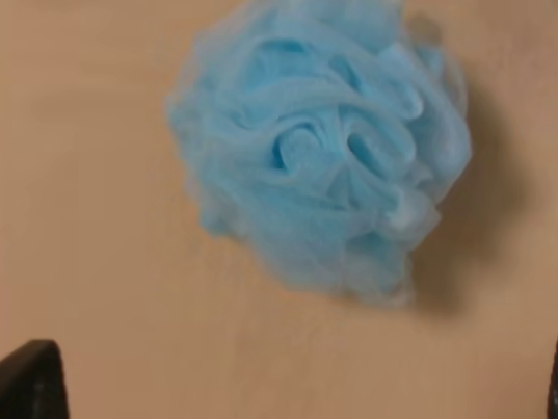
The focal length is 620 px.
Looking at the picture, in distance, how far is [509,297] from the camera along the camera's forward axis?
1.135ft

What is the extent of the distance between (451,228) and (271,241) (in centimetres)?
12.3

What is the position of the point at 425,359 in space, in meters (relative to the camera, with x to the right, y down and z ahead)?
(0.081, 0.083, 0.349)

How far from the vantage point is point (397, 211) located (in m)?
0.268

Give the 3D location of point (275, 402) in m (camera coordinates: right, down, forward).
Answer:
(-0.002, 0.109, 0.356)

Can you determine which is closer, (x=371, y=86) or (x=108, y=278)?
(x=371, y=86)

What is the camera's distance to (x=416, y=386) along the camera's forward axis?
35.0 centimetres

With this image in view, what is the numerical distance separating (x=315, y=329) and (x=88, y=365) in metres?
0.132

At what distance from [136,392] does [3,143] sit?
0.532 ft

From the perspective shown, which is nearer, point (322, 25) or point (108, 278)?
point (322, 25)

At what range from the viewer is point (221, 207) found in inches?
11.46

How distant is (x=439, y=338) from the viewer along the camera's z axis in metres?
0.348

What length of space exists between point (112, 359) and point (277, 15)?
215mm

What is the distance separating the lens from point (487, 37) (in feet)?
1.132

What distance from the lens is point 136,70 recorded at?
35.6cm

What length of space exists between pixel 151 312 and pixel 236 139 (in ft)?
0.460

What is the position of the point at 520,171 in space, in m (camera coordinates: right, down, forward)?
(0.132, -0.021, 0.345)

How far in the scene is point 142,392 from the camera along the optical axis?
1.184 feet

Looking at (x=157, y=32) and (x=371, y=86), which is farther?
(x=157, y=32)

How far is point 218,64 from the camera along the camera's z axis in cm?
28.6

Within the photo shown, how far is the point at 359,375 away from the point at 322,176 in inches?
5.73
